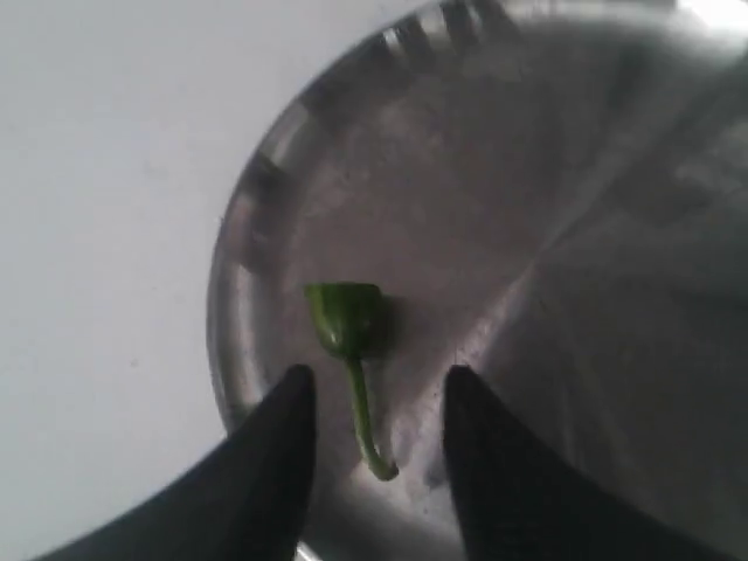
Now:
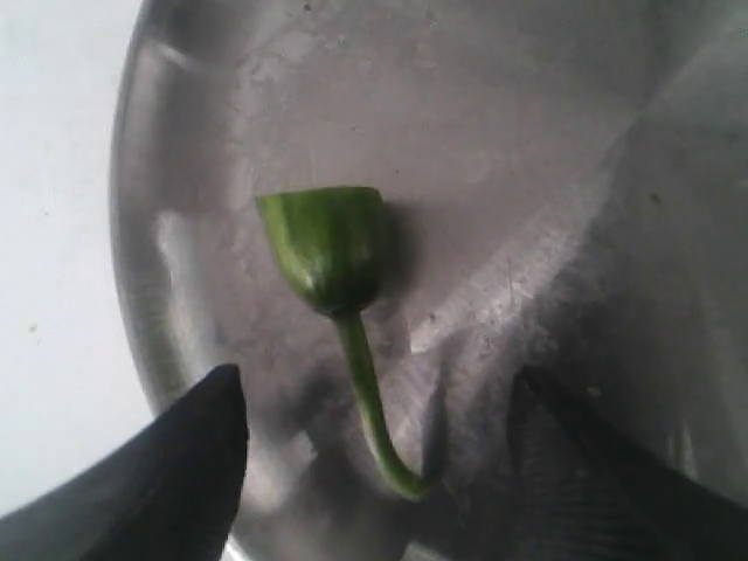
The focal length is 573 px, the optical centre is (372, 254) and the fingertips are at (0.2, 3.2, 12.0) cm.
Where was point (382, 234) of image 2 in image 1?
[378, 313]
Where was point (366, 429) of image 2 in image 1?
[358, 433]
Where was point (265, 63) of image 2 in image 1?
[315, 207]
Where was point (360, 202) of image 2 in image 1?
[366, 293]
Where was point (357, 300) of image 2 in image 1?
[361, 350]
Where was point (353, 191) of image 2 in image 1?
[363, 286]
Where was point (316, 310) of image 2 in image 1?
[334, 356]
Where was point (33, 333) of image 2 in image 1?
[134, 365]
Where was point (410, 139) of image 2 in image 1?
[401, 259]
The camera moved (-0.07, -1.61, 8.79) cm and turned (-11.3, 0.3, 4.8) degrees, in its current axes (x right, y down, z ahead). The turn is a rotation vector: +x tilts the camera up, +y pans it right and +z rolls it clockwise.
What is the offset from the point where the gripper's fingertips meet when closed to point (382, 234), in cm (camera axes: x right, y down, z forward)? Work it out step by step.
Same point in image 1: (378, 313)
Lens distortion: small
Corrected for the turn = (378, 313) rotated by (11.3, -0.3, -4.8) degrees = (375, 199)
Shift in y = 199 - 234 = -35 px
Pixels from centre = 199 - 254 = -55 px
Depth = (focal length * move down - pixels from centre * move ahead) / shift = (573 * (-1.61) - (-55) * 8.79) / (-35) = (-922.53 - (-483.45)) / (-35) = -439.08 / (-35) = 12.5 cm
Right of the camera = (x - centre x) * depth / focal length = (382 - 372) * 12.5 / 573 = 0.2 cm
Down from the camera = (y - centre y) * depth / focal length = (234 - 254) * 12.5 / 573 = -0.4 cm
Offset = (right, down, depth) - fingertips = (0.2, -0.4, 12.5) - (0.2, 3.2, 12.0) = (0.0, -3.6, 0.5) cm
Would closing now pinch that exact spot? no
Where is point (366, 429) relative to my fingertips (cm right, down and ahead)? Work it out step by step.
Same point in image 1: (358, 433)
Lens distortion: small
Corrected for the turn = (358, 433) rotated by (11.3, -0.3, -4.8) degrees = (365, 315)
Shift in y = 315 - 429 = -114 px
Pixels from centre = 315 - 254 = 61 px
Depth = (focal length * move down - pixels from centre * move ahead) / shift = (573 * (-1.61) - 61 * 8.79) / (-114) = (-922.53 - 536.19) / (-114) = -1458.72 / (-114) = 12.8 cm
Right of the camera = (x - centre x) * depth / focal length = (366 - 372) * 12.8 / 573 = -0.1 cm
Down from the camera = (y - centre y) * depth / focal length = (429 - 254) * 12.8 / 573 = 3.9 cm
Offset = (right, down, depth) - fingertips = (-0.1, 3.9, 12.8) - (0.2, 3.2, 12.0) = (-0.3, 0.7, 0.8) cm
Would closing now pinch that exact spot? maybe
